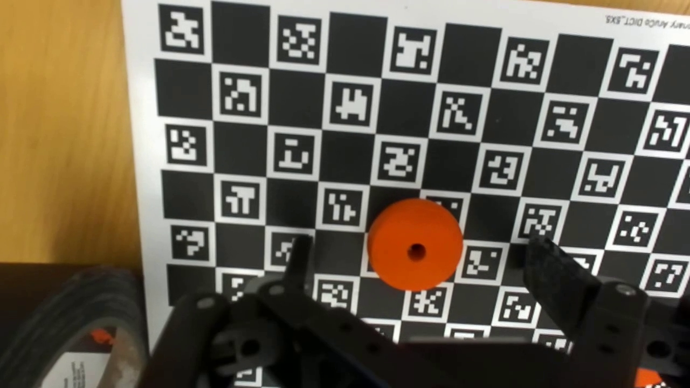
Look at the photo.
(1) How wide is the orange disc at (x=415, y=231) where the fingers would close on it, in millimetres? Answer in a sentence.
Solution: In reality, the orange disc at (x=415, y=231) is 37 mm wide.
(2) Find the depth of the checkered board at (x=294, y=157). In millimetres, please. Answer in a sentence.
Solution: The range from the camera to the checkered board at (x=294, y=157) is 149 mm.
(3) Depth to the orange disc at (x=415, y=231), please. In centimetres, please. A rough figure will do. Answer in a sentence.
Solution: The orange disc at (x=415, y=231) has a depth from the camera of 15 cm.
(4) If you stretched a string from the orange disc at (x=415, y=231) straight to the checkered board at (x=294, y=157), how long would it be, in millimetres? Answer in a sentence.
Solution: The actual distance between the orange disc at (x=415, y=231) and the checkered board at (x=294, y=157) is close to 53 mm.
